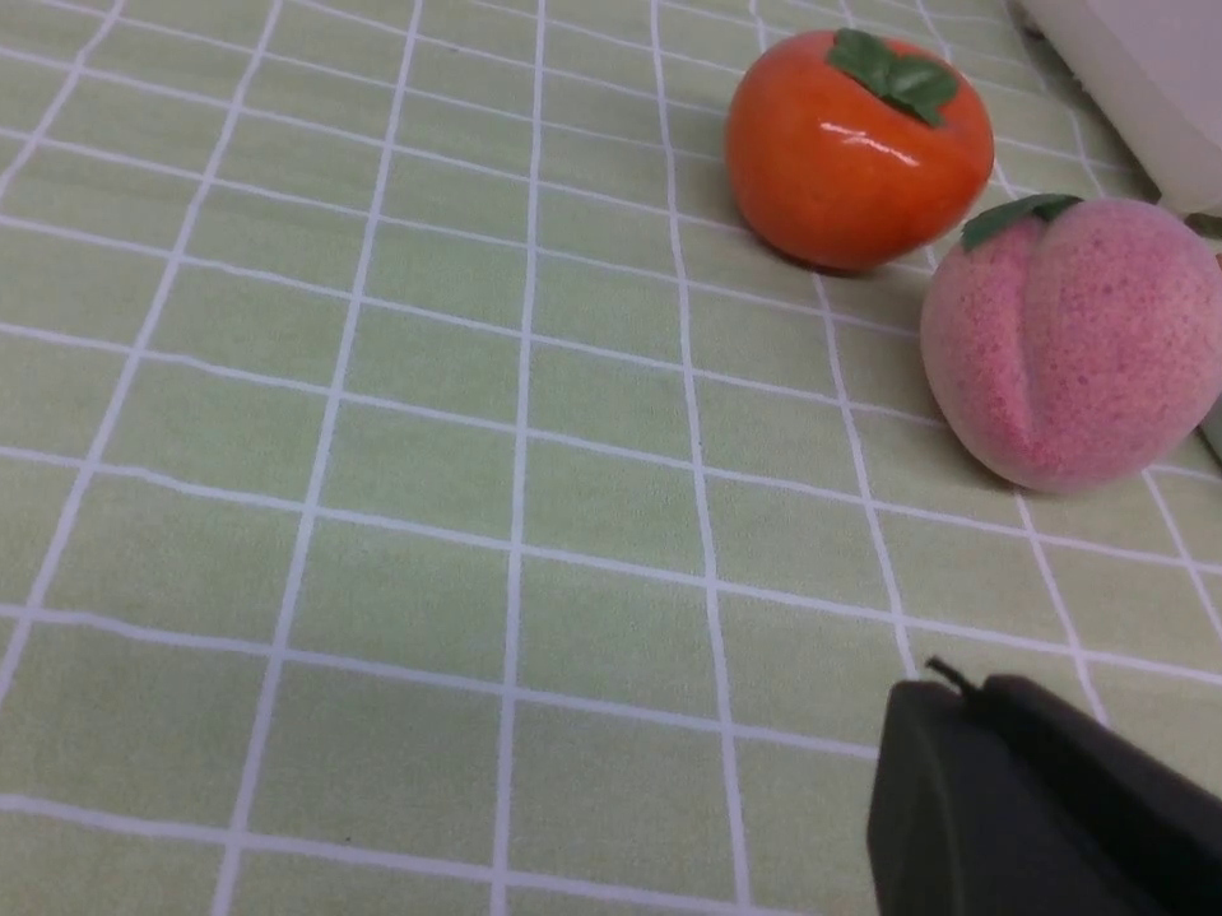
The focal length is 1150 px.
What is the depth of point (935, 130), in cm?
34.6
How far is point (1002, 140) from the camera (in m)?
0.484
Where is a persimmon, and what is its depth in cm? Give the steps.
Location: (858, 144)
Edge pixels: (728, 117), (984, 190)
Size in the image = sqrt((984 - 728)^2 + (190 - 117)^2) = 266 px
Real size: about 8.2 cm
Depth = focal length * real size / size in the image = 1150 * 8.2 / 266 = 35.5 cm
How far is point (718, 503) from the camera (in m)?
0.289
